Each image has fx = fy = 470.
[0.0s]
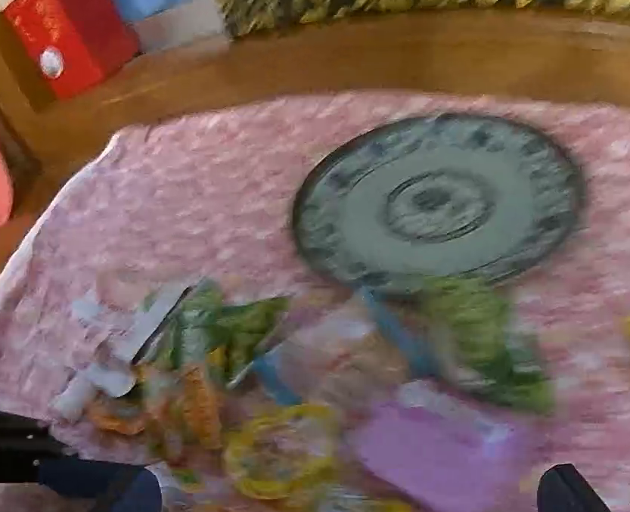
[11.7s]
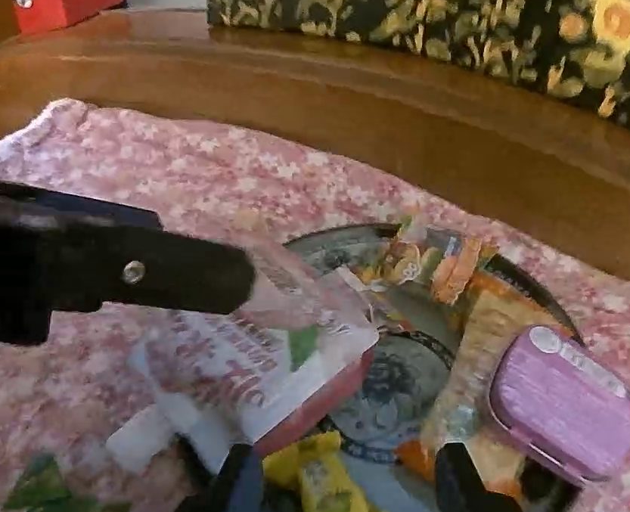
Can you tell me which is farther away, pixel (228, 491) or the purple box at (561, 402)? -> The purple box at (561, 402)
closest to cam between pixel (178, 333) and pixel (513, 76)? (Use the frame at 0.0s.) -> Pixel (178, 333)
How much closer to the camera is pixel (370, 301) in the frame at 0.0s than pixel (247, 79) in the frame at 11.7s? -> 8.3 cm
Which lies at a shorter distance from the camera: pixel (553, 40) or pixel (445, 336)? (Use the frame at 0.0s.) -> Pixel (445, 336)
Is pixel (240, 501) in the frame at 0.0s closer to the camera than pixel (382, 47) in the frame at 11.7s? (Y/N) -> Y
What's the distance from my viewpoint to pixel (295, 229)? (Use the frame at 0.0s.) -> About 27.2 cm
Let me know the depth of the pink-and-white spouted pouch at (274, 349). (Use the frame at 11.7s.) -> About 15.5 cm
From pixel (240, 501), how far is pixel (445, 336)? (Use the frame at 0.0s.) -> About 10.4 cm
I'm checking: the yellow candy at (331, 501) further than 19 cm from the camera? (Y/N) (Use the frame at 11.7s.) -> N
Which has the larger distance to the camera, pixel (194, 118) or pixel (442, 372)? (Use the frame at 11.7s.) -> Pixel (194, 118)
